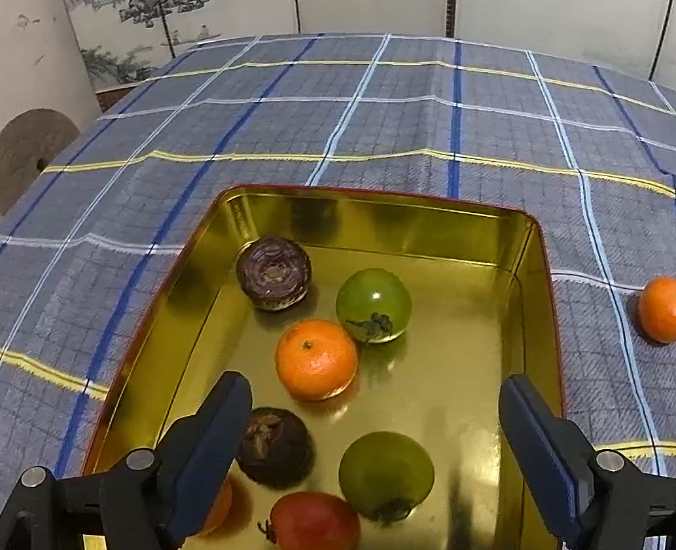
Give me the difference in range between the green fruit at x=386, y=476 and point x=187, y=455, the first being farther. [inches] Roughly is fine. Approx. 2 in.
Is the gold tin at x=529, y=286 nearer the camera than point x=110, y=86, or is it the reverse? The gold tin at x=529, y=286.
How far does the camera sit from point x=141, y=294? [inches] Roughly is fine. Approx. 10 in.
Check which of point x=195, y=147 and the red fruit at x=315, y=528 is farther from the camera. Point x=195, y=147.
What is the depth value of point x=51, y=209? [inches] Roughly is fine. Approx. 13 in.
What's the range from the camera to point x=409, y=29? [inches] Roughly is fine. Approx. 32 in.
How distant is point x=110, y=86 from the green fruit at x=386, y=476? [inches] Roughly is fine. Approx. 70 in.
How far is the gold tin at x=529, y=286 away from the red fruit at x=315, y=528? [inches] Roughly is fine. Approx. 6 in.
